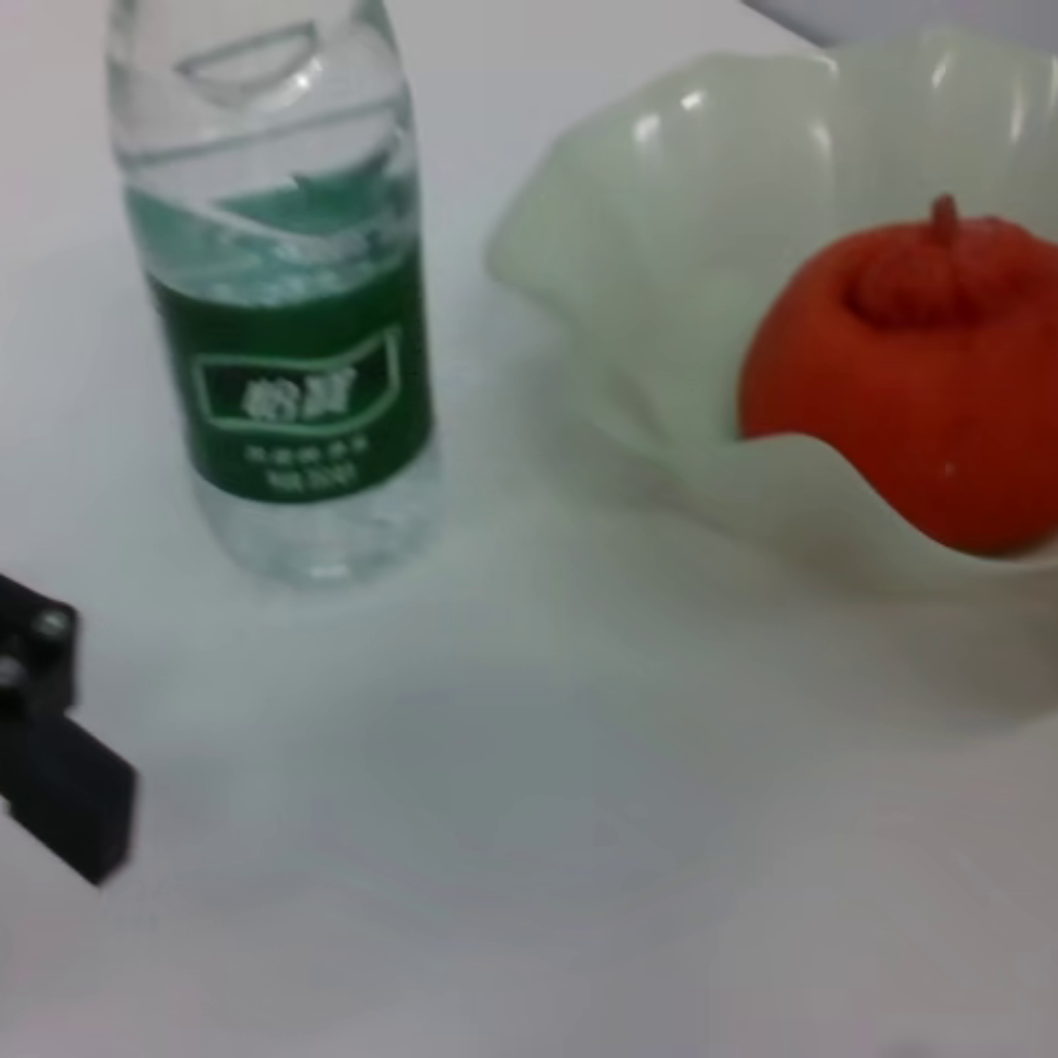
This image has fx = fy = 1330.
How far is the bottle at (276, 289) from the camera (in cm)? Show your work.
True size ≈ 5.5 cm
Edge pixels: (153, 298), (422, 280)
Size in the image = √((422 − 153)² + (298 − 280)²) = 270 px
Distance from the camera = focal length × true size ÷ size in the image = 1330 × 5.5 ÷ 270 = 27.1 cm
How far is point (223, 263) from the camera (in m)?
0.258
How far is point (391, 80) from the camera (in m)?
0.257
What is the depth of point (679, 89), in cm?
38.9
